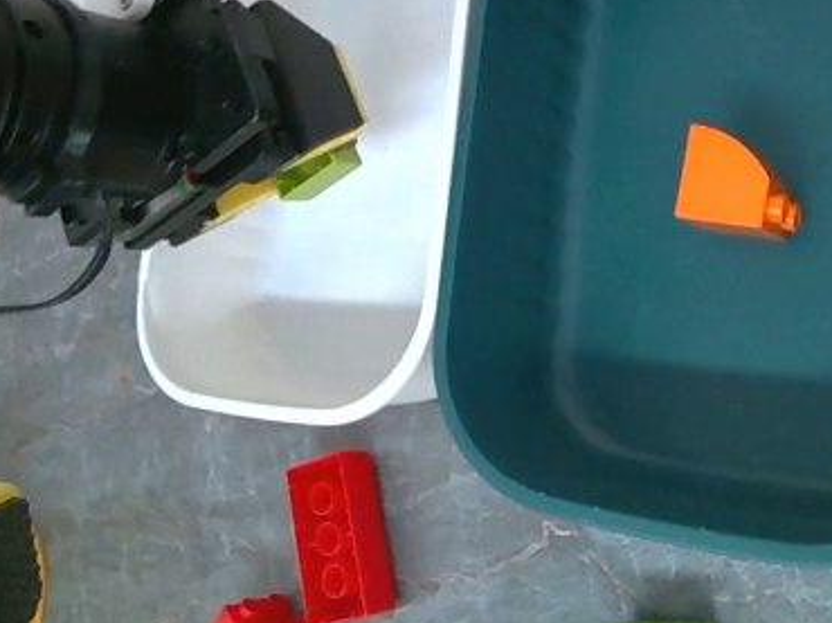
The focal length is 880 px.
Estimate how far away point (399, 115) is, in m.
0.411
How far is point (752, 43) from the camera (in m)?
0.324
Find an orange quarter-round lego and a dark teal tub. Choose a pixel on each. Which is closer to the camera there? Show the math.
Orange quarter-round lego: at (731, 185), depth ~ 28.3 cm
Dark teal tub: at (513, 111), depth ~ 32.6 cm
Depths: 28.3 < 32.6
Closer to the camera: orange quarter-round lego
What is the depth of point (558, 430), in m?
0.316
